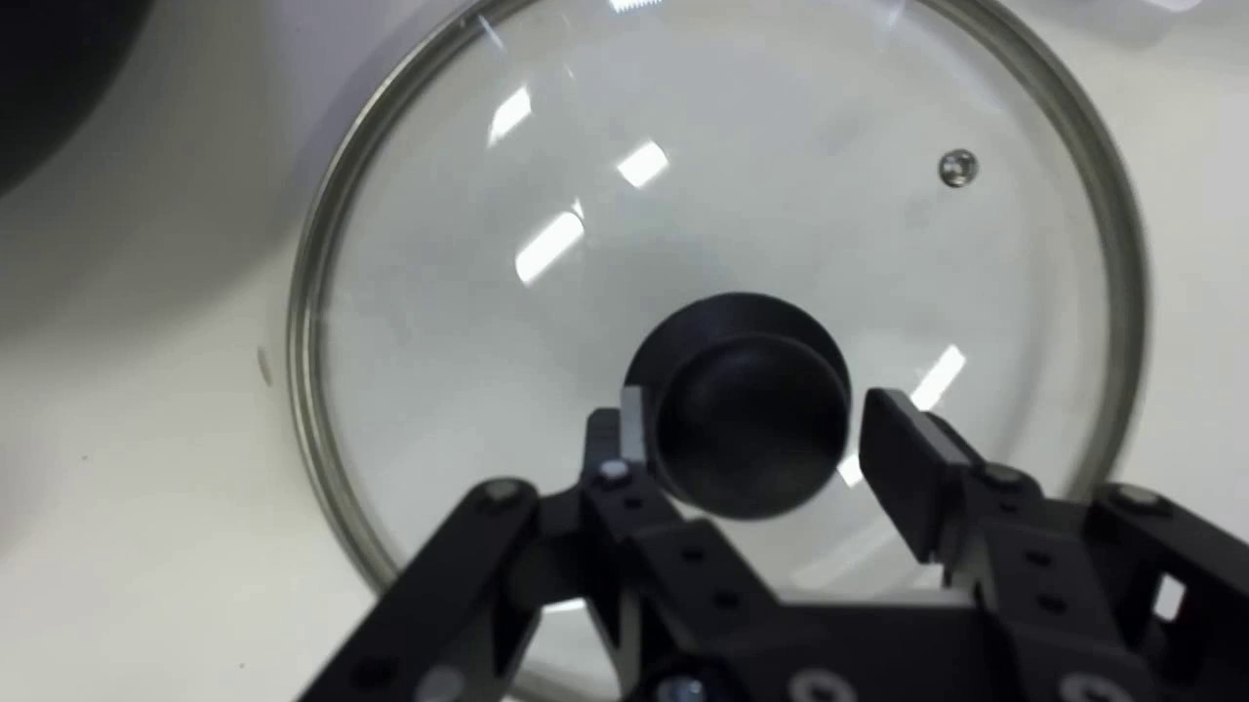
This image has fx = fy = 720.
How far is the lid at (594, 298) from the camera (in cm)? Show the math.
True size ~ 25.2 cm
Edge pixels: (294, 298), (1143, 298)
Size in the image = 1143 - 294 = 849 px
Distance = focal length * true size / size in the image = 720 * 25.2 / 849 = 21.4 cm
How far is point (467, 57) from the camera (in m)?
0.20
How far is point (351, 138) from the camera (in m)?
0.20
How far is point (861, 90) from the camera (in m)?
0.20
